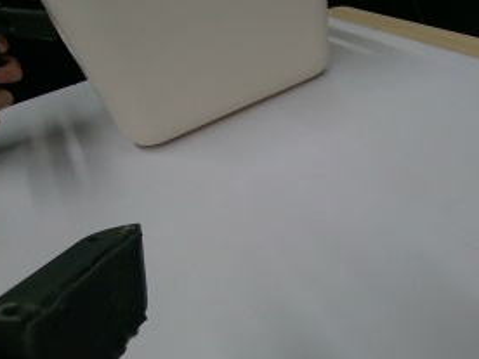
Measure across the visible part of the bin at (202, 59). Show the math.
Actual size ≈ 23.0 cm
Opposite edges: (85, 73), (318, 73)
Size in pixels = 318 − 85 = 233 px
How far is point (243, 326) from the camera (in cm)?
21.1
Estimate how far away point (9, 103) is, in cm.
38.2
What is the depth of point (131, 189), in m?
0.328
